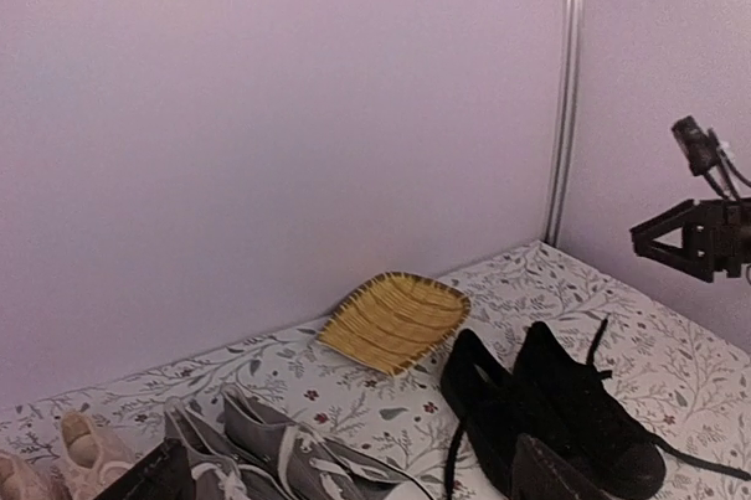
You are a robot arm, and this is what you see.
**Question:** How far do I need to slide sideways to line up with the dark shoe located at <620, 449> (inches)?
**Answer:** Right 10.6 inches.

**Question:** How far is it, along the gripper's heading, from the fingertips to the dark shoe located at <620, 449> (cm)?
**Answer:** 15.4 centimeters.

